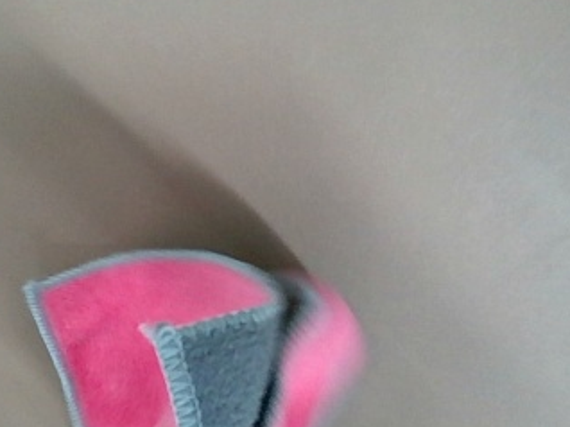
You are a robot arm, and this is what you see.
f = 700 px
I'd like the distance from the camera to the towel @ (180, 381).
16.7 centimetres

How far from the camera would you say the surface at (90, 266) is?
30.6 centimetres

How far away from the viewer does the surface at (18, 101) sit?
27.9 centimetres

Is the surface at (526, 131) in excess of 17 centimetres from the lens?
Yes

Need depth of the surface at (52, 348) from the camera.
30.7 centimetres

